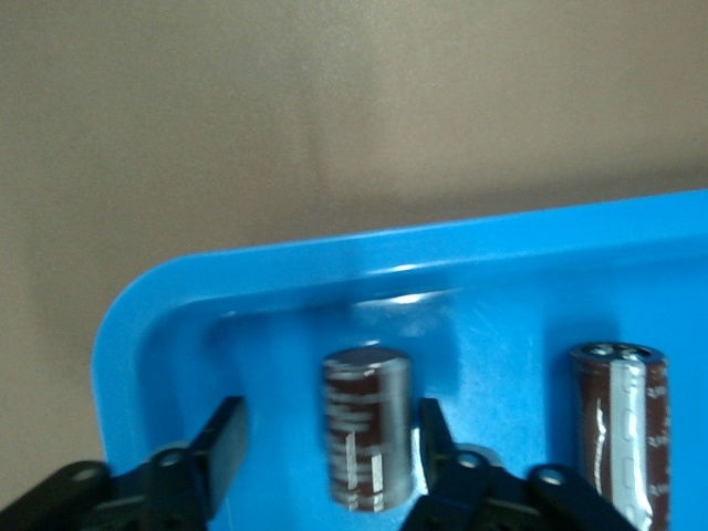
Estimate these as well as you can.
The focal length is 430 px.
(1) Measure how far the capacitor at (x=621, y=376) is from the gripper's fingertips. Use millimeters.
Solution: The gap is 103 millimeters.
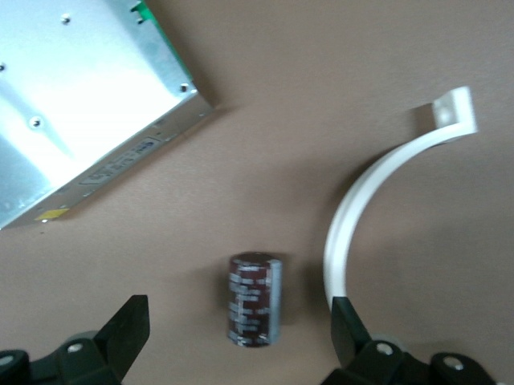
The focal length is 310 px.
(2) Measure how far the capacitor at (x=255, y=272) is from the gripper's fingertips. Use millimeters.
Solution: The gap is 23 millimeters.
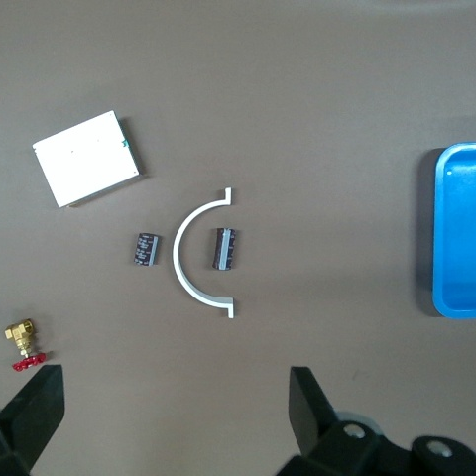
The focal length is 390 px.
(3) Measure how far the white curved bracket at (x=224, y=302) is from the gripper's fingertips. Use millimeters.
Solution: The gap is 439 millimeters.
